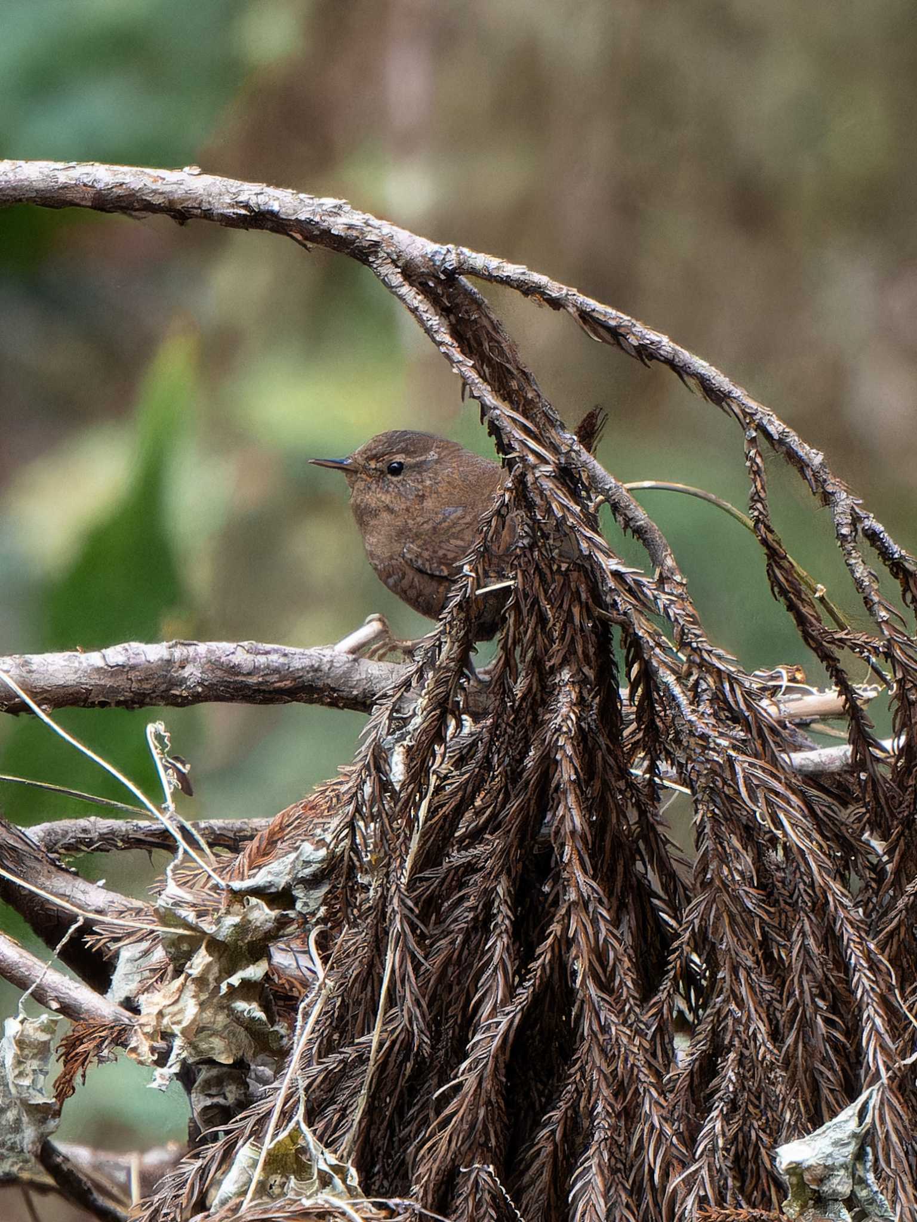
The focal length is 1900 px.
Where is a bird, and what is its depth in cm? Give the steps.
Location: (427, 517)
Endpoints: (375, 437), (495, 632)
Span in pixels = √((495 − 375)² + (632 − 437)²) = 229 px
Real span ≈ 7.0 cm
Depth = focal length × real span ÷ span in pixels = 1900 × 7.0 ÷ 229 = 58.1 cm
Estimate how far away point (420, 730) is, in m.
0.373
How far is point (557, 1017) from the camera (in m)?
0.373
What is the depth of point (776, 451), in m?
0.384
